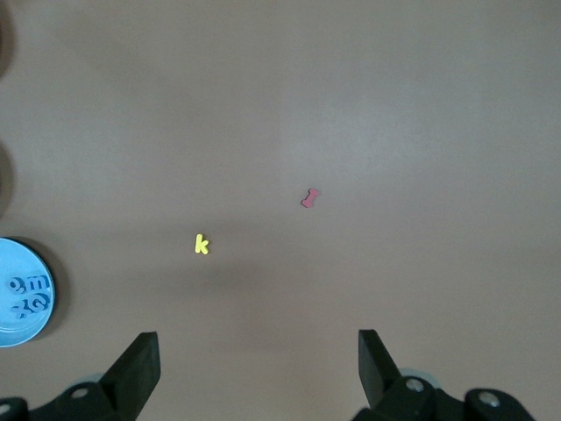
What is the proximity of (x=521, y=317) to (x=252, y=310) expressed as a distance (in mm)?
478

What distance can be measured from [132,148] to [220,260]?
248mm

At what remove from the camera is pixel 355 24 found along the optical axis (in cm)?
55.4

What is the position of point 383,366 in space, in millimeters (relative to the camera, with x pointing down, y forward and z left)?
(53, 116, -35)

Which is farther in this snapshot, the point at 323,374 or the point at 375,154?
the point at 323,374

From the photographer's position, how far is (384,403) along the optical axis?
0.097 m

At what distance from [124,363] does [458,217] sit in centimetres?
58.5

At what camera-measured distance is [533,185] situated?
1.870ft

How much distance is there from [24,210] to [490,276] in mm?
839

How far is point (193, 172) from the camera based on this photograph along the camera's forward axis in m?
0.588

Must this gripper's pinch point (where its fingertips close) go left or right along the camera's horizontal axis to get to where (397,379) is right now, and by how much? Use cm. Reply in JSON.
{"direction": "right", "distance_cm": 4.9}

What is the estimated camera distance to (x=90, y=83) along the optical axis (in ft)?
1.899

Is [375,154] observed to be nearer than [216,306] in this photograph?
Yes

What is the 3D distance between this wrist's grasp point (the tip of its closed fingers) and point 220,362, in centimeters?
51.9

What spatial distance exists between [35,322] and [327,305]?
0.529 metres

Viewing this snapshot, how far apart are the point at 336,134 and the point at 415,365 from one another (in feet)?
1.432

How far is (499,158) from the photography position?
0.568 m

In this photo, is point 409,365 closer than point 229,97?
No

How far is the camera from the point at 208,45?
565 mm

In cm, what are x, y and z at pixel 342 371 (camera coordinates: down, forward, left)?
(29.1, 61.6, -10.9)

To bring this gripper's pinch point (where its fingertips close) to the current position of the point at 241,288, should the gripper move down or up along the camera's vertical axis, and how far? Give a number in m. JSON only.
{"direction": "down", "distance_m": 0.077}

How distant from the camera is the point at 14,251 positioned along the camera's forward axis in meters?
0.598

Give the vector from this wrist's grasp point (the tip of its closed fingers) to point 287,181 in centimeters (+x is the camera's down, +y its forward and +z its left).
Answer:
(-11.3, 42.1, -1.9)

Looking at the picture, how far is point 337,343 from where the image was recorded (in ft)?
2.005

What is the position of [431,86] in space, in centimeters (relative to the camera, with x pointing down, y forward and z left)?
(-20.8, 55.9, -24.8)
